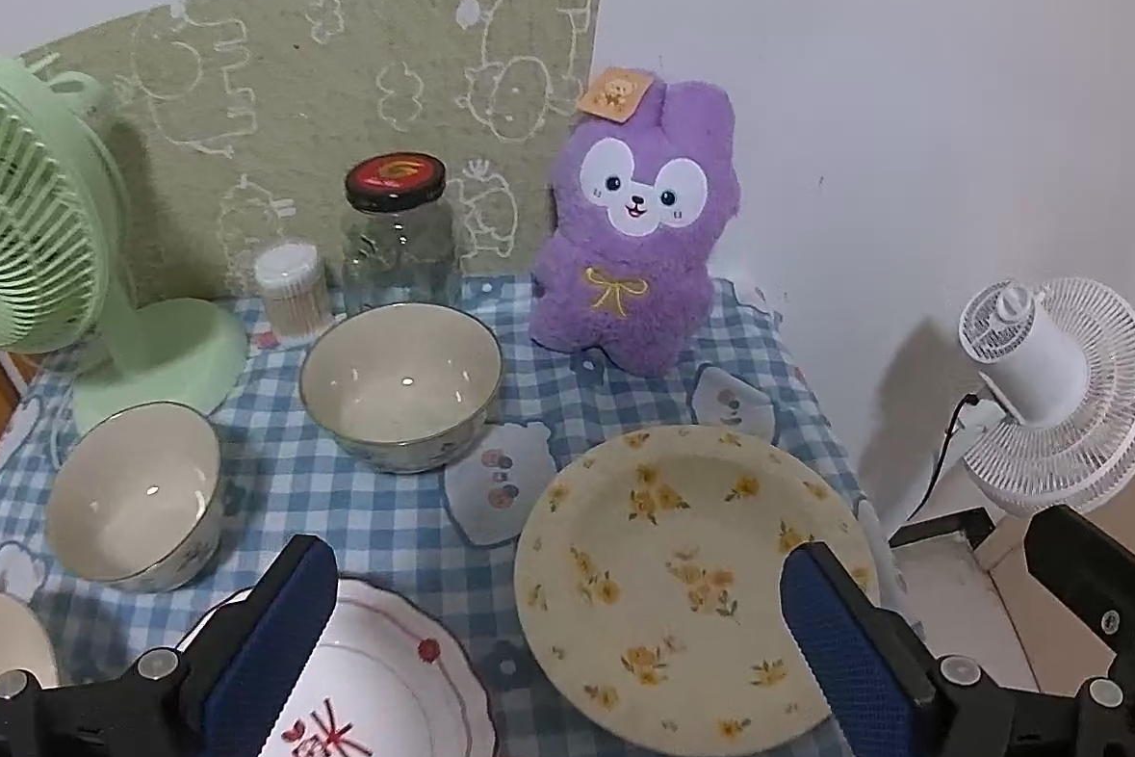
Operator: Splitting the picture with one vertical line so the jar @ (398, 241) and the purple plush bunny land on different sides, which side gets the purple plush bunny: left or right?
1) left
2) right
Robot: 2
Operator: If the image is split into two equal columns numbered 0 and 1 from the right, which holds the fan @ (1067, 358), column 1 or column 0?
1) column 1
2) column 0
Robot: 2
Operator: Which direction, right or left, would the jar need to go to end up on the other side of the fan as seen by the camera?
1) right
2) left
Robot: 1
